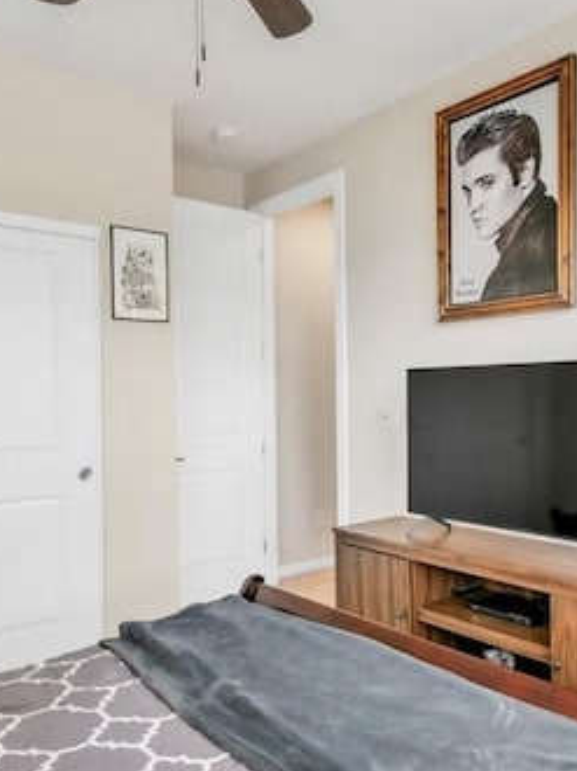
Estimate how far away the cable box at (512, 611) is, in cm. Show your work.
Endpoints: (467, 604), (548, 612)
True span ~ 31.4 cm
Apparent span = sqrt((548 - 467)**2 + (612 - 604)**2) = 81 px
Focal length ~ 670 px
Distance = focal length * true span / apparent span = 670 * 31.4 / 81 = 259.7 cm
